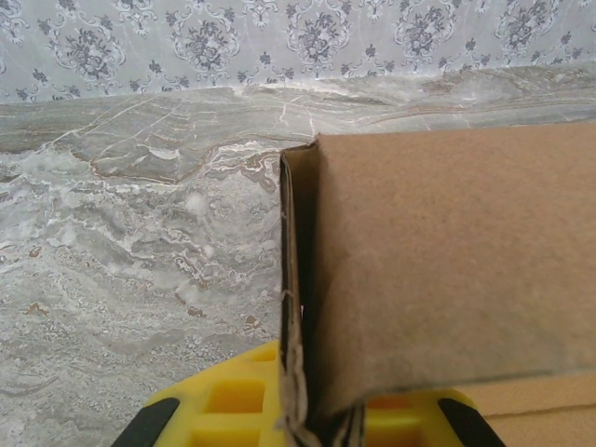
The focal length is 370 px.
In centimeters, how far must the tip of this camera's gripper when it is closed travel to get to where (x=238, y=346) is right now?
12.3

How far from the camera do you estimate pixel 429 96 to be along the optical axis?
14.51 inches

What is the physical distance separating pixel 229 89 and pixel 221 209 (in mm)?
170

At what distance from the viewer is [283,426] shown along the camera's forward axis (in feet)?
0.180

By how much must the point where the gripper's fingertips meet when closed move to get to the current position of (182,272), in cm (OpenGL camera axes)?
(-7.9, 0.4, -14.3)

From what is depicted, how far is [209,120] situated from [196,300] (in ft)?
0.620

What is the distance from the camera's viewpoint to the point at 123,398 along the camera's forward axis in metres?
0.187

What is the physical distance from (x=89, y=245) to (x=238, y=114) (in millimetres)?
178

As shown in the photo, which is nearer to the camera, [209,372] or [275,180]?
[209,372]

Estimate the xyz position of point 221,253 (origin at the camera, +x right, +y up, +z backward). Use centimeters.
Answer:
(-5.5, -2.0, -24.5)

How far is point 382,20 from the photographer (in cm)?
37.6

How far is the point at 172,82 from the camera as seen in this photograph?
39.5cm

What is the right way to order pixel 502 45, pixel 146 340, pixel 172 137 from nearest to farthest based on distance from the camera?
pixel 146 340
pixel 172 137
pixel 502 45

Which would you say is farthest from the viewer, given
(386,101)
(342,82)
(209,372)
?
(342,82)

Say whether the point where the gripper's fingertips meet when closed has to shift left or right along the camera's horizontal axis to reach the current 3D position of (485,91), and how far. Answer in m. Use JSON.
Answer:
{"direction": "right", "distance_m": 0.188}

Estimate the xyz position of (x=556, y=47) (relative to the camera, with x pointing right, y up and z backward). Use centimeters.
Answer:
(29.9, 20.7, -42.6)

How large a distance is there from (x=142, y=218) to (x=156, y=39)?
8.03 inches

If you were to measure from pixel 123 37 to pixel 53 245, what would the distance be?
0.731ft

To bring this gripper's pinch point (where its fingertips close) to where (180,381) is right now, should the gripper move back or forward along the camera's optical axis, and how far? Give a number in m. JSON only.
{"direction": "forward", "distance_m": 0.100}

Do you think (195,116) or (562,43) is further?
(562,43)

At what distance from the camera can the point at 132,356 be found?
20.2 cm

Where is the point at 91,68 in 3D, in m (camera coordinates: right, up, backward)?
(-0.217, 0.160, -0.372)

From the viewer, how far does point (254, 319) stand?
21.5 centimetres

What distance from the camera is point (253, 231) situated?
0.258 meters

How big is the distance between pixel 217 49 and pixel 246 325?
29.4 cm

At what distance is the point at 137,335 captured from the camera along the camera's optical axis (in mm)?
209

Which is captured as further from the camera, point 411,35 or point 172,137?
point 411,35
